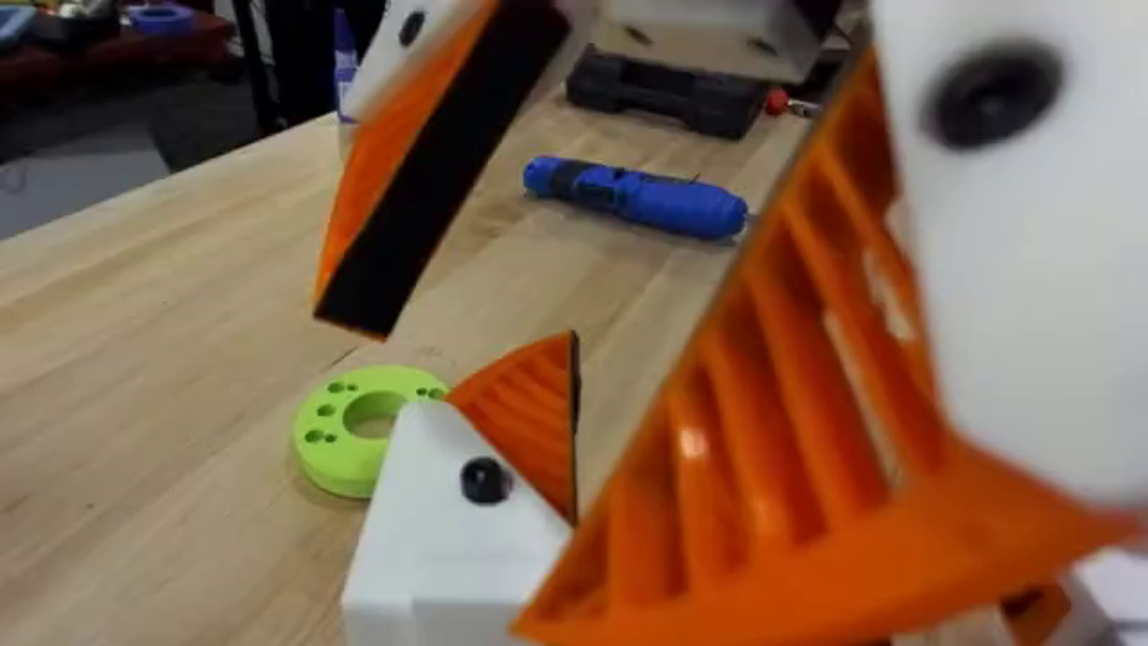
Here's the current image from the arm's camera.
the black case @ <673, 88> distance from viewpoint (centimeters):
78.2
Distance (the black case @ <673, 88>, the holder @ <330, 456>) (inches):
24.3
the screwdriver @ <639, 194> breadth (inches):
1.9
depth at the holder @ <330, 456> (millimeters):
341
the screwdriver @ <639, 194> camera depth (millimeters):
573
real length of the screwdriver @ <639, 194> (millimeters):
205
